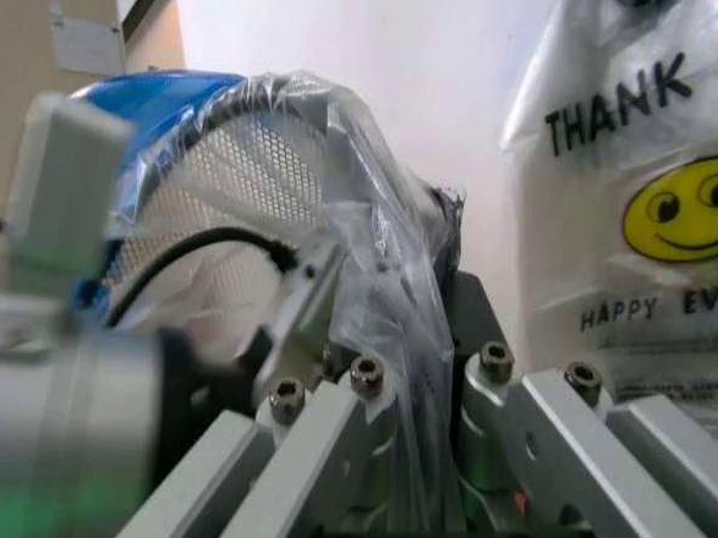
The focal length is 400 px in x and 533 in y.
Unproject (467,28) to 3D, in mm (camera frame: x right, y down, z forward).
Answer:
(127, -211, 463)

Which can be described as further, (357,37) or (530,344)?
(357,37)

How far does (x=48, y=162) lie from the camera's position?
0.12 m

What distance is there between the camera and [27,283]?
126 mm

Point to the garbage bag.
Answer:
[372, 287]

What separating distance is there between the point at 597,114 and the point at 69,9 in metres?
2.30

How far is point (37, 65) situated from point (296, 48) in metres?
1.72

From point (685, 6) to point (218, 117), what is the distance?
1.211 feet

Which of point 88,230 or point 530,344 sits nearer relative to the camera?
point 88,230

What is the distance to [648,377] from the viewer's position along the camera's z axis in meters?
0.36

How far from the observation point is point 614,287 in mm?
370

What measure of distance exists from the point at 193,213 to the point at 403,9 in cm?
41.7

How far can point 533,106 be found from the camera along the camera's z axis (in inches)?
13.70

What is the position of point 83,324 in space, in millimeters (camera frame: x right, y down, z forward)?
(-96, 15, 137)

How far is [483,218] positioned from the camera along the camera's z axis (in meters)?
0.48

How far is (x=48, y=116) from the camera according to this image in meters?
0.12

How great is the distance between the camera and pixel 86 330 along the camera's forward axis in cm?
13.8

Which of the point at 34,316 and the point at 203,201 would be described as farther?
the point at 203,201
